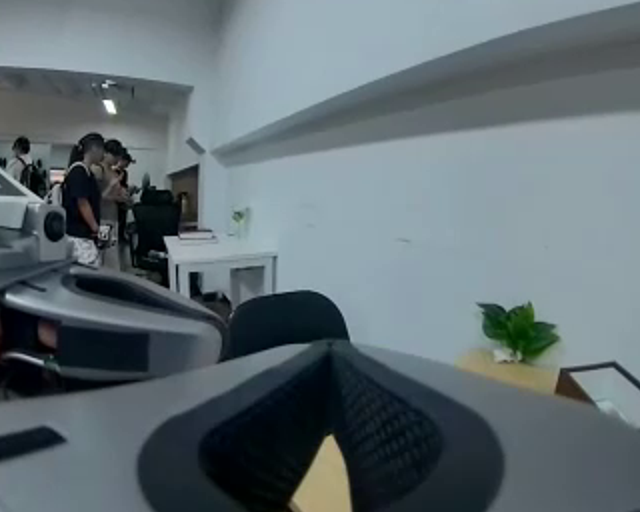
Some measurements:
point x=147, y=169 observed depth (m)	4.46
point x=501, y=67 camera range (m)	0.61
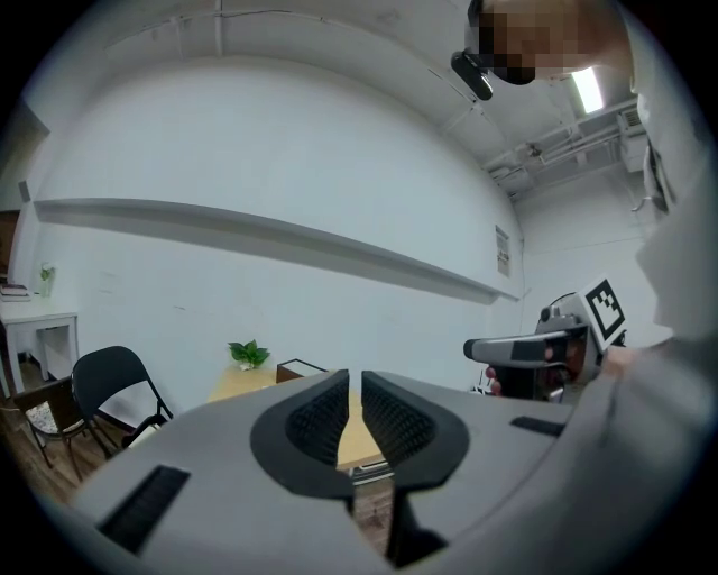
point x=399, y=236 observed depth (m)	1.01
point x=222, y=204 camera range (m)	0.62
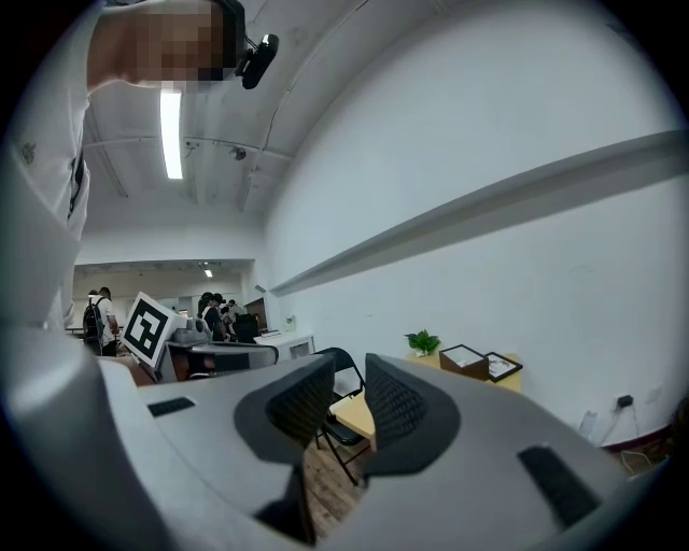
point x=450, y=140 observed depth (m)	0.56
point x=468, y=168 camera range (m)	0.53
